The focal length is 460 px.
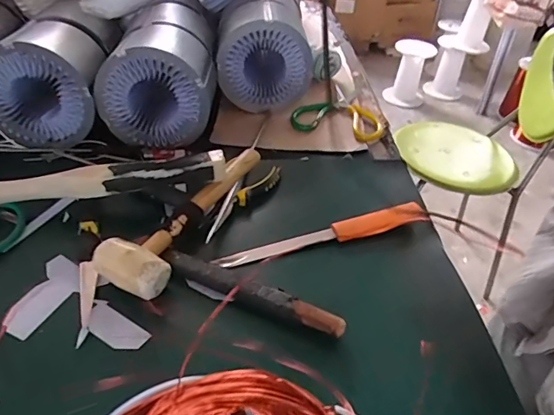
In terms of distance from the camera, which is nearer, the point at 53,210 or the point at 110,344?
the point at 110,344

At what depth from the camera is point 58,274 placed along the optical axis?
0.50 meters

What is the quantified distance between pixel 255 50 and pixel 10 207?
424 millimetres

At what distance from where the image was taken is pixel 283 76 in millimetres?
778

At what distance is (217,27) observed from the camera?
83.5 cm

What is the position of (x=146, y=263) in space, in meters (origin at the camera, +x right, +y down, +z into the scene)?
(-0.128, 0.055, 0.456)

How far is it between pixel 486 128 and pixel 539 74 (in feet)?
4.67

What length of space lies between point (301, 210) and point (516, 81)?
233.4cm

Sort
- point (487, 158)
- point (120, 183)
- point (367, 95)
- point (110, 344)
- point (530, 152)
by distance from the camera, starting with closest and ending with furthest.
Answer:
point (110, 344) < point (120, 183) < point (367, 95) < point (487, 158) < point (530, 152)

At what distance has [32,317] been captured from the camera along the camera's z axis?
45.6 centimetres

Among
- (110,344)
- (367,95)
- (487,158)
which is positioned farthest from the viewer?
(487,158)

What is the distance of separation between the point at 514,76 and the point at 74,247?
8.410 ft

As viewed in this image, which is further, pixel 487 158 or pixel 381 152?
pixel 487 158

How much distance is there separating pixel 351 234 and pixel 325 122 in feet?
0.93

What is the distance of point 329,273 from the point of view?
0.55m

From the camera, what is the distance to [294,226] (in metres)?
0.61

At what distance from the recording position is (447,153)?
1.30 meters

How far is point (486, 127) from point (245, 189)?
2.36 meters

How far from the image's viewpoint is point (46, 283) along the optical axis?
49.1cm

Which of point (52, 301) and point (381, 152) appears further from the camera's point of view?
point (381, 152)

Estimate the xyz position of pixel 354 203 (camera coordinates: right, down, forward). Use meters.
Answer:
(0.107, -0.005, 0.639)

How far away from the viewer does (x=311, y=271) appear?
0.54 meters

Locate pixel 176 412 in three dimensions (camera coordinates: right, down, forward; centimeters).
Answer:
(-4.8, 9.7, 21.9)
